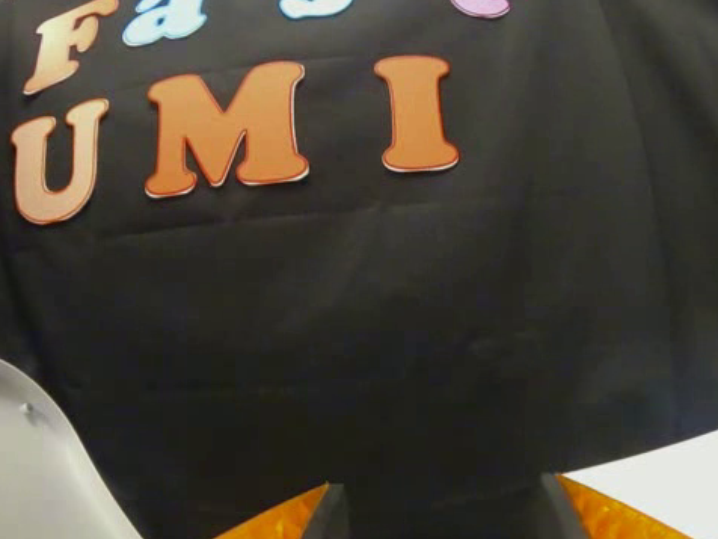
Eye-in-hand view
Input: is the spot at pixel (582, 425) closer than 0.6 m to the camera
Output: no
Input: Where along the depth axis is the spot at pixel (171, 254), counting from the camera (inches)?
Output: Roughly 46.6 in from the viewpoint.
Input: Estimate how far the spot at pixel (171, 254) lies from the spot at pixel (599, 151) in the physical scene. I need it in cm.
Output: Just about 115.8 cm.
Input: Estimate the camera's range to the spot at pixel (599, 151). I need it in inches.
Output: I'd estimate 44.9 in.
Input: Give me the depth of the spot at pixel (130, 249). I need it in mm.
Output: 1186 mm.
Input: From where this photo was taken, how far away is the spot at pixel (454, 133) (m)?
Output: About 1.165 m from the camera.
